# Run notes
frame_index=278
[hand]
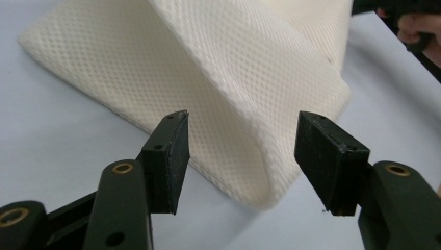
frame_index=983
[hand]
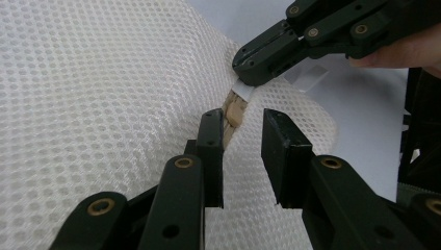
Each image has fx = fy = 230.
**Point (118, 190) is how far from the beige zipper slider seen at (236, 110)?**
~8.1 cm

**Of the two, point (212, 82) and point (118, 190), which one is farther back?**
Point (212, 82)

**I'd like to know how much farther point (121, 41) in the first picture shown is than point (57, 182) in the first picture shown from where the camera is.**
~4.6 cm

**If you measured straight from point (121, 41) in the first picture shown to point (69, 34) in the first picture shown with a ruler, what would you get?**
~3.9 cm

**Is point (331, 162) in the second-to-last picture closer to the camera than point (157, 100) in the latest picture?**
Yes

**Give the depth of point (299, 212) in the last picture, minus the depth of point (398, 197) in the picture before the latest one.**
7.2 cm

